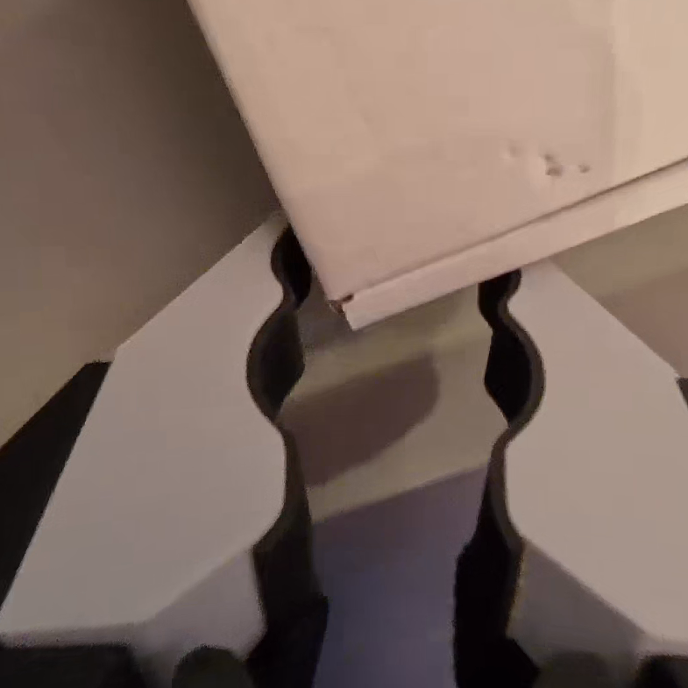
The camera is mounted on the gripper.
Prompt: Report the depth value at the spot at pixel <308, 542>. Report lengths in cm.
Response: 8.5 cm

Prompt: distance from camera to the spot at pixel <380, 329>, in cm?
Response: 17.0 cm

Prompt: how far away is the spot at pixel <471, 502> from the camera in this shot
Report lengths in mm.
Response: 190 mm

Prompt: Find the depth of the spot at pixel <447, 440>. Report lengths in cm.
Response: 18.3 cm

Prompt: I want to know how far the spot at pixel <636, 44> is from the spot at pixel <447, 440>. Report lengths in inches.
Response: 4.4 in

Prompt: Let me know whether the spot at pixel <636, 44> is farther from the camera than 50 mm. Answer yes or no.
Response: Yes

